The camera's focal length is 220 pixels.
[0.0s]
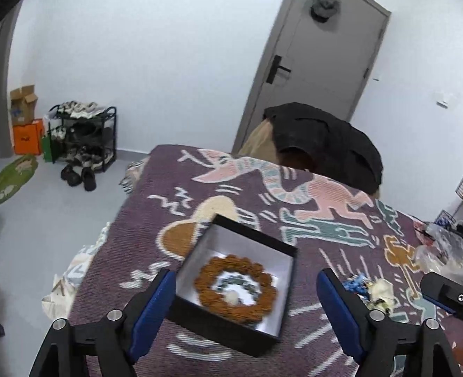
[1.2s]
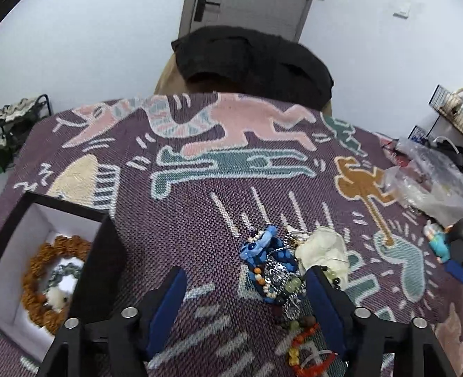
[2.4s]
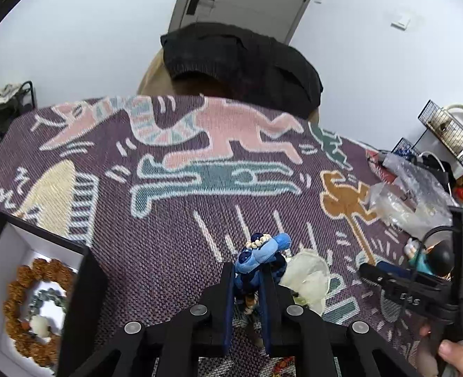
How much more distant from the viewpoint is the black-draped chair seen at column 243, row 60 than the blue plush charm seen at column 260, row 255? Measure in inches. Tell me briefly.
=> I'd say 15.5 in.
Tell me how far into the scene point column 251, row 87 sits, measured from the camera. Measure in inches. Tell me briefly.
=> 21.1 in or so.
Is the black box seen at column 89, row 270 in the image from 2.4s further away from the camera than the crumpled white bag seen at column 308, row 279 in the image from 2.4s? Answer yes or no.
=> no
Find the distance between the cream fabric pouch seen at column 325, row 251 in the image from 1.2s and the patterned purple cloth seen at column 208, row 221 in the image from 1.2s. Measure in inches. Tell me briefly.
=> Around 4.6 in.
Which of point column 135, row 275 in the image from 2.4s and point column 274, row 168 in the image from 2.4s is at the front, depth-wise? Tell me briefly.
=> Point column 135, row 275 in the image from 2.4s, I think.
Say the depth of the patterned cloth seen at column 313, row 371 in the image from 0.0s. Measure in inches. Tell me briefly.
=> Close to 6.0 in.
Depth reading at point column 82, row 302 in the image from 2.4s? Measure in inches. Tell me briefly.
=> Roughly 3.8 in from the viewpoint.
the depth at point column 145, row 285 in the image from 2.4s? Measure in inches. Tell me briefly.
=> Looks like 6.2 in.
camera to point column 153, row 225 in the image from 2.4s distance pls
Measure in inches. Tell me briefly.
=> Point column 153, row 225 in the image from 2.4s sits about 7.9 in away.
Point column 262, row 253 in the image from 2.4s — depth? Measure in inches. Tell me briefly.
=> Looks like 4.4 in.
